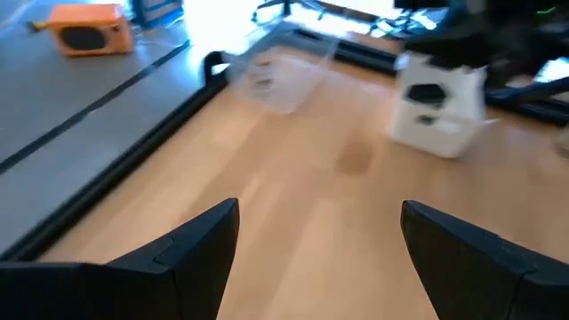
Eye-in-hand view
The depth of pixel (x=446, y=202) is 39.3 cm.
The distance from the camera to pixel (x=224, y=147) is 43.2 cm.
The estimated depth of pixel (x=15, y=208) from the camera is 128.5 cm.
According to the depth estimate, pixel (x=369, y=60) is 60.5 cm from the camera.
